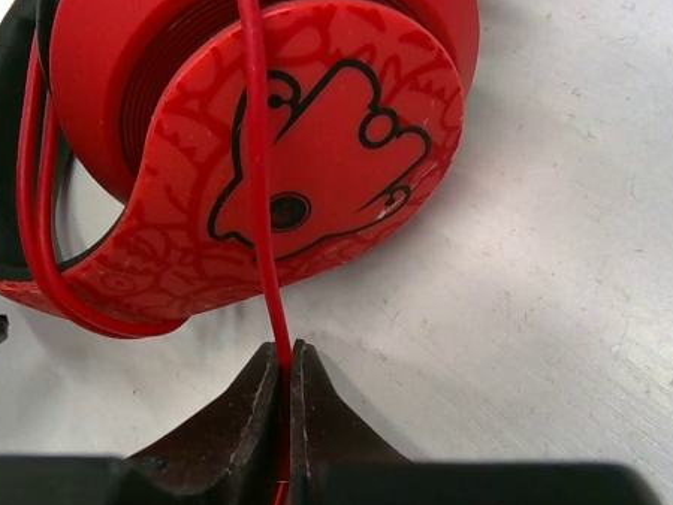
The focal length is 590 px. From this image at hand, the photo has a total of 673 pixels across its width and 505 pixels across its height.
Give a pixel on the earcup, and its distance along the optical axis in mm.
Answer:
[284, 123], 94 mm

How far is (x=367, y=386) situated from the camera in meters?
0.141

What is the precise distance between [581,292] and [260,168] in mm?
75

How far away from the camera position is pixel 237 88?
86mm

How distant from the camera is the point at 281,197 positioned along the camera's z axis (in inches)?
4.19

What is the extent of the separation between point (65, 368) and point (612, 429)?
0.546ft

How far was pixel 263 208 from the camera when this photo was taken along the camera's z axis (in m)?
0.099

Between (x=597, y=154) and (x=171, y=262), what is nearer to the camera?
(x=171, y=262)

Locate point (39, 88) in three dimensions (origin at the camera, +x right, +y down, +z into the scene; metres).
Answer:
(-0.061, -0.034, 0.119)

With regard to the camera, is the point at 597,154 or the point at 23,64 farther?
the point at 23,64

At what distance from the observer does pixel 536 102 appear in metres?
0.146

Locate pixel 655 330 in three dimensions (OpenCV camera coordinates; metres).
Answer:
(0.063, 0.016, 0.117)

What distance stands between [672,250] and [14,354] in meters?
0.209

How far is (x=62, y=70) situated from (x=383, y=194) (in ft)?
0.199

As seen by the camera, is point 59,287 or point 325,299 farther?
point 325,299

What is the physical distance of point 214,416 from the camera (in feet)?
0.304

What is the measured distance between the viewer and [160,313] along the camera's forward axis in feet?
0.409

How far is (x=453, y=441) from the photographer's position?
0.418ft
